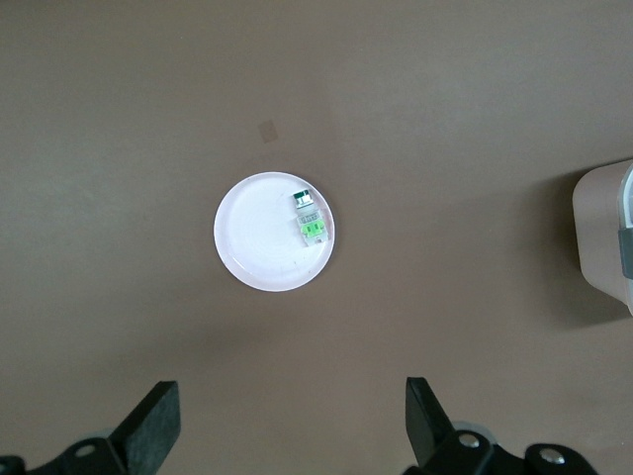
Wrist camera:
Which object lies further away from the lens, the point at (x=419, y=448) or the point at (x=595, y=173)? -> The point at (x=595, y=173).
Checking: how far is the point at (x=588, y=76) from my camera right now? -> 0.565 m.
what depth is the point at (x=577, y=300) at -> 0.623 m.
